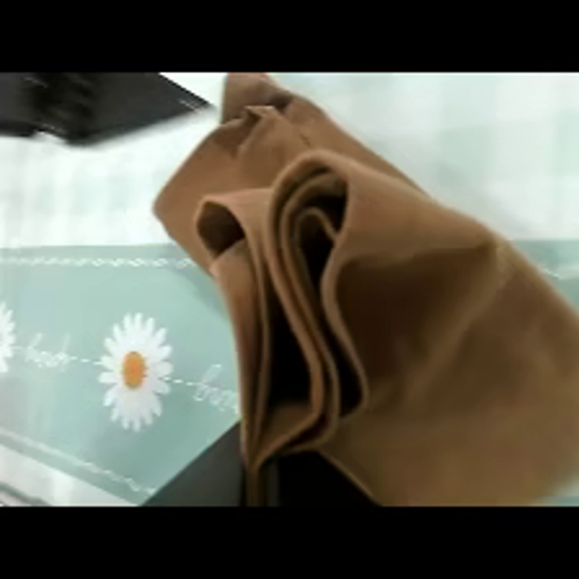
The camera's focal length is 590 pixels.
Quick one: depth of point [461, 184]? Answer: It's 409 mm away.
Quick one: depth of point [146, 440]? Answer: It's 606 mm away.
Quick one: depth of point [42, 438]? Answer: It's 736 mm away.
